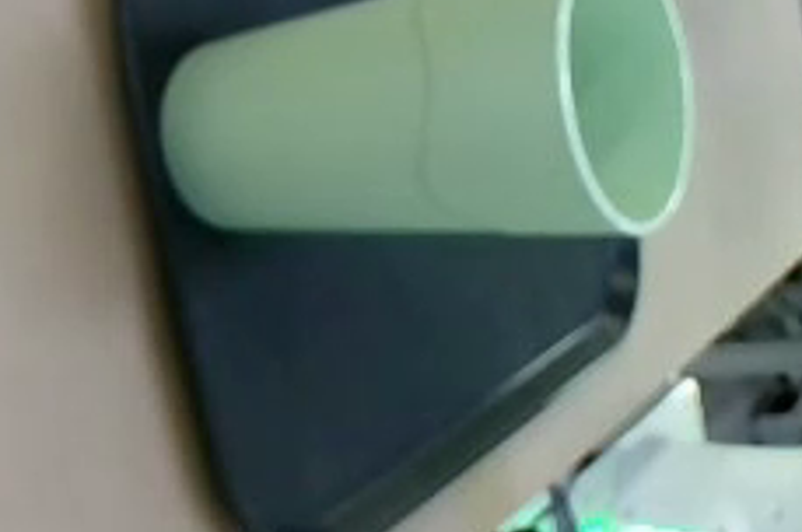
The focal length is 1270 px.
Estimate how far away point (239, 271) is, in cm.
43.9
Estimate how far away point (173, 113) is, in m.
0.410
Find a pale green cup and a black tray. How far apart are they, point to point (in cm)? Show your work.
Pale green cup: at (513, 96), depth ~ 33.2 cm
Black tray: at (362, 365), depth ~ 49.3 cm
Offset across the image ~ 12.4 cm
Depth offset = 49.3 - 33.2 = 16.1 cm
Straight-line distance = sqrt(offset across the image**2 + depth offset**2) = sqrt(12.4**2 + 16.1**2) = 20.3 cm
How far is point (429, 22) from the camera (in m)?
0.357
